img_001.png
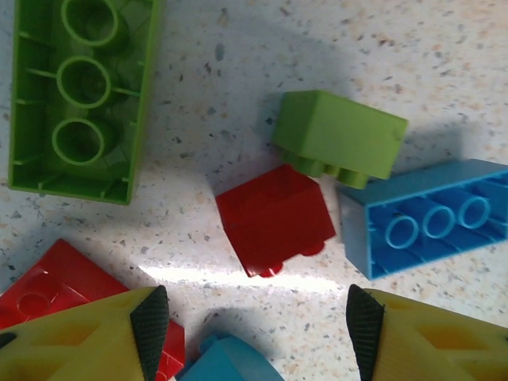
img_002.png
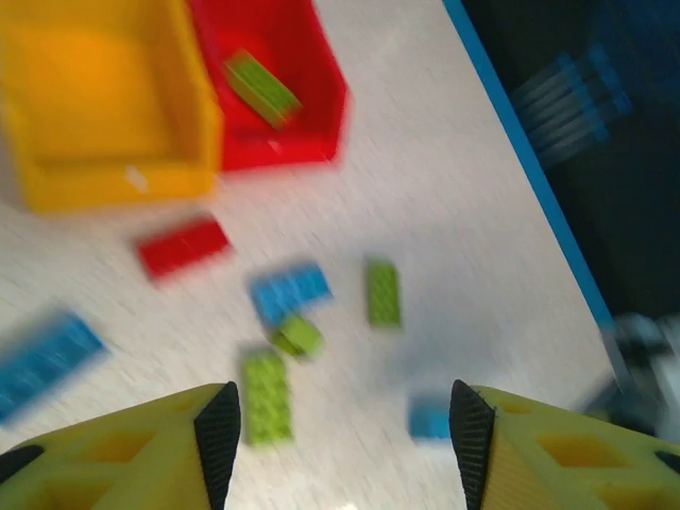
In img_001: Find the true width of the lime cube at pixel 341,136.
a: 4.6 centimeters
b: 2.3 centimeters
b: 2.3 centimeters

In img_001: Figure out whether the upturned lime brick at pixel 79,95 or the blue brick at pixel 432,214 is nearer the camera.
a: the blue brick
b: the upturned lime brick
b: the upturned lime brick

